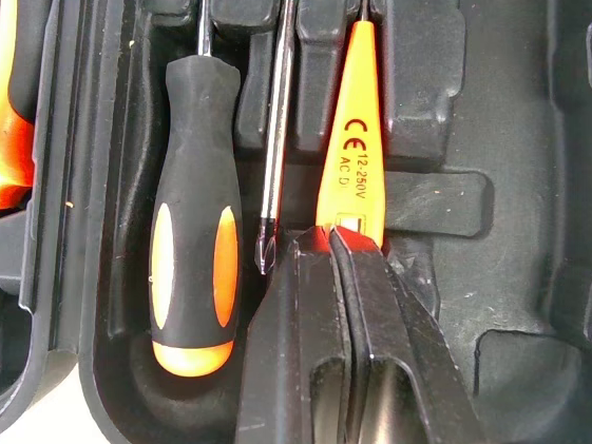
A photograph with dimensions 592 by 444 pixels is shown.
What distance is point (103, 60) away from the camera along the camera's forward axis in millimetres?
98

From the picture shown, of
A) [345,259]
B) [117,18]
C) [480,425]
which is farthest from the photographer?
[117,18]

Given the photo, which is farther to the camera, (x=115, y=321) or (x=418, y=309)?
(x=115, y=321)

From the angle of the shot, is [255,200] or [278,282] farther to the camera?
[255,200]

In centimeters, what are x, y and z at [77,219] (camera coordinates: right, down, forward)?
(-5.1, -0.1, 9.7)

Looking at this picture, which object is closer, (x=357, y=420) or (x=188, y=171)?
(x=357, y=420)

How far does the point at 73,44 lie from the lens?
0.10 meters

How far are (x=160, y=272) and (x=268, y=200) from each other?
0.102ft

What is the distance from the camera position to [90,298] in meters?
0.10

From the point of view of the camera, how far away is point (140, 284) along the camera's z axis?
105 mm

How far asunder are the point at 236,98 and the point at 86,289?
59mm

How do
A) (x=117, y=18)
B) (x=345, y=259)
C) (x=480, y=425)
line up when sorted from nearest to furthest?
(x=480, y=425)
(x=345, y=259)
(x=117, y=18)

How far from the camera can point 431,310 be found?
0.313 ft

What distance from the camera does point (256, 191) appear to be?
0.11 metres

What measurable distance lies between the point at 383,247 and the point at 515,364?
0.164 ft

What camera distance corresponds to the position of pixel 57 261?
9.6cm

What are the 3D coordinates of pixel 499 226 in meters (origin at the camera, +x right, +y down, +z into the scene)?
(0.055, 0.001, 0.113)

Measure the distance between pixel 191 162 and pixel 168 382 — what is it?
0.06 metres

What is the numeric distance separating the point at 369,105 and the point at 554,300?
71 millimetres

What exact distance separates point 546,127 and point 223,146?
0.285ft

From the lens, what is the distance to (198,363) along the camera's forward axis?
0.316ft

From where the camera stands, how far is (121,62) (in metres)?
0.10

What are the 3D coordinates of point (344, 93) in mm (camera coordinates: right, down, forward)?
(12, -32, 102)
